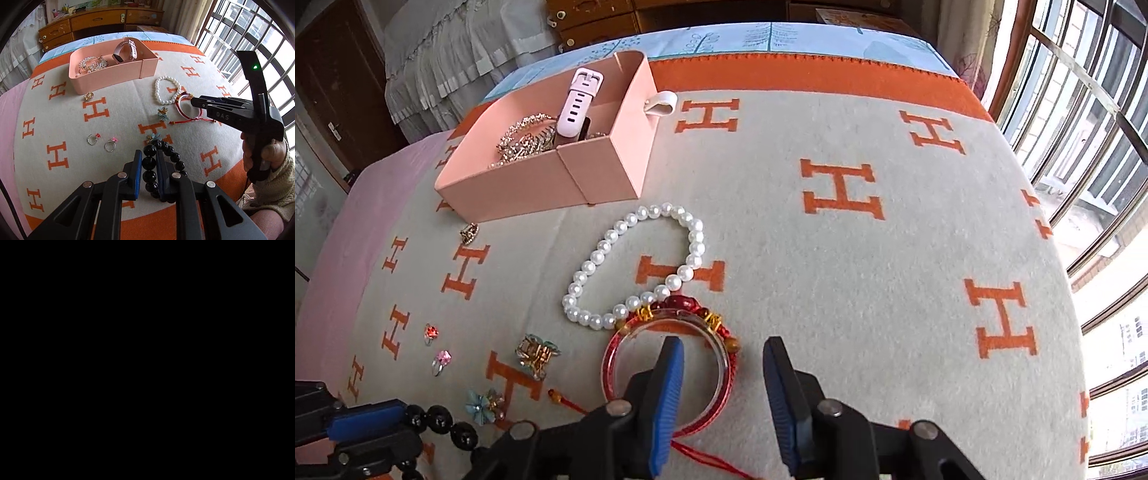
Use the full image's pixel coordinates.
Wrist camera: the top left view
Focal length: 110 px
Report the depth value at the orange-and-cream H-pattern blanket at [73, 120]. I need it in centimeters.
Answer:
16.9 cm.
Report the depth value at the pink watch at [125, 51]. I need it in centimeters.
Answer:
26.8 cm.
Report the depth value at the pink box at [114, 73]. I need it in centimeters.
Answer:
18.8 cm.
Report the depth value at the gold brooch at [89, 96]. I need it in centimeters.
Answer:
18.8 cm.
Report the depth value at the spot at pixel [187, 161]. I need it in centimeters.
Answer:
17.1 cm.
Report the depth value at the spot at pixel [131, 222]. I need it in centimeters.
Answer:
11.8 cm.
